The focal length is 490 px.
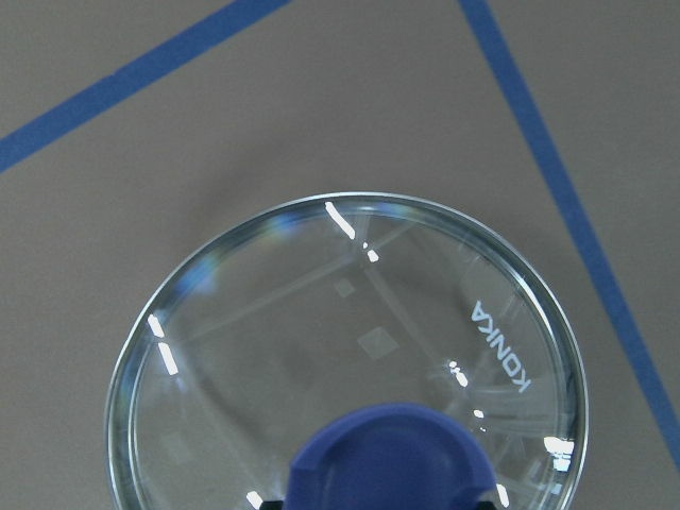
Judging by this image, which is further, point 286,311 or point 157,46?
point 286,311

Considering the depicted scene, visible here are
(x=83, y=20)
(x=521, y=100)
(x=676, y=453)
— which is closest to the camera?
(x=83, y=20)

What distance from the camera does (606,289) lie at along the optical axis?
222mm

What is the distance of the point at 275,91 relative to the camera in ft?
0.635

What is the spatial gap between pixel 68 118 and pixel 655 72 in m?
0.238

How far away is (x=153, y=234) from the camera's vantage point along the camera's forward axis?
0.200 metres

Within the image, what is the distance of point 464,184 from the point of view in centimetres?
20.8

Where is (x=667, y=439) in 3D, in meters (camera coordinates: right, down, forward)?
(0.160, 0.089, 0.240)

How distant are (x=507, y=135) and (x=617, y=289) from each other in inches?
3.46

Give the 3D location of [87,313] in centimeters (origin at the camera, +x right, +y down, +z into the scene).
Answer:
(-10.5, 2.4, 20.4)

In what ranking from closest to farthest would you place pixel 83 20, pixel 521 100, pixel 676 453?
pixel 83 20
pixel 521 100
pixel 676 453

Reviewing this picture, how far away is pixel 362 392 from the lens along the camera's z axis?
21.7 centimetres

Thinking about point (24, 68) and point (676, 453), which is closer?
point (24, 68)

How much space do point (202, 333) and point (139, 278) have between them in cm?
3.4

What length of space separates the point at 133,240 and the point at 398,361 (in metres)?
0.123

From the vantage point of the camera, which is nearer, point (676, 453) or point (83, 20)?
point (83, 20)

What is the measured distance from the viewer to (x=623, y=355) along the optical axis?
229 mm

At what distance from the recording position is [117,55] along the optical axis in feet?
0.608

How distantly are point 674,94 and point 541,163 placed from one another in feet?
0.211

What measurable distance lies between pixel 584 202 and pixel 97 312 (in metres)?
0.212

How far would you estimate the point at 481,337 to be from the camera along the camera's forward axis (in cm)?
21.2

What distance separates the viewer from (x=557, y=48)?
0.200 meters

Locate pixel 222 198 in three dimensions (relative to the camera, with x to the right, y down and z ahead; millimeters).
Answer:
(-48, -24, 200)
